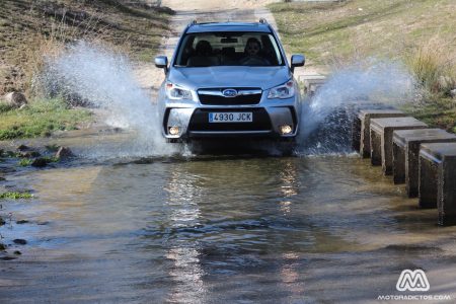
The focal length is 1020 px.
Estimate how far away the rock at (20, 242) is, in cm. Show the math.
Edges: (12, 241), (27, 242)
Real size ≈ 11.2 cm
Size in pixels = √((27 - 12)² + (242 - 241)²) = 15 px
Distance from the camera = focal length × real size / size in pixels = 1020 × 11.2 / 15 = 761.6 cm
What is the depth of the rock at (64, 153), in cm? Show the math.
Edges: (55, 154), (73, 154)
Real size ≈ 21.7 cm
Size in pixels = 73 - 55 = 18 px
Distance from the camera = focal length × real size / size in pixels = 1020 × 21.7 / 18 = 1229.7 cm
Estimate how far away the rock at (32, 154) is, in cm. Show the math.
Edges: (20, 154), (40, 154)
Real size ≈ 25.0 cm
Size in pixels = 40 - 20 = 20 px
Distance from the camera = focal length × real size / size in pixels = 1020 × 25.0 / 20 = 1275.0 cm
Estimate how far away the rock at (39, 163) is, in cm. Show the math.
Edges: (32, 162), (48, 162)
Real size ≈ 18.9 cm
Size in pixels = 48 - 32 = 16 px
Distance from the camera = focal length × real size / size in pixels = 1020 × 18.9 / 16 = 1204.9 cm
